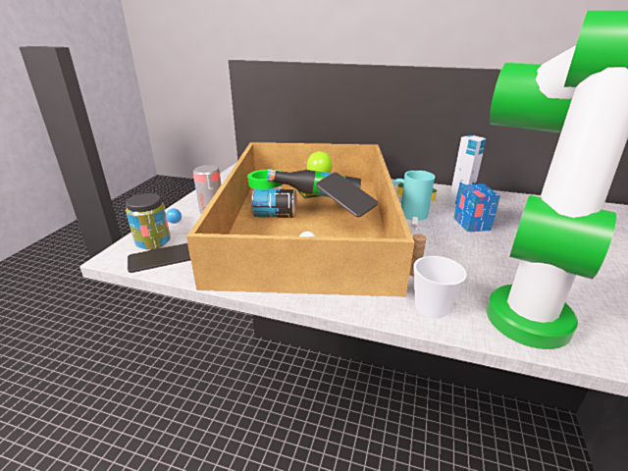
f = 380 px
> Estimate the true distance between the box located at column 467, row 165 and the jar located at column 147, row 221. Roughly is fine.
About 31in.
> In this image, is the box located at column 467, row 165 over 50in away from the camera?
No.
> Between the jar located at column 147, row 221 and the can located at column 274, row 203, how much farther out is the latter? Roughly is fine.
About 5in.
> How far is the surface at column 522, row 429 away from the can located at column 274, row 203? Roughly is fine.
About 51in.
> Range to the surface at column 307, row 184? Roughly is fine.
About 36in.
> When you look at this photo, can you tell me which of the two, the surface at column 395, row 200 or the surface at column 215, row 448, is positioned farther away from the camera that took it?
The surface at column 215, row 448.
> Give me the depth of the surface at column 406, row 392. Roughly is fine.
About 62in.
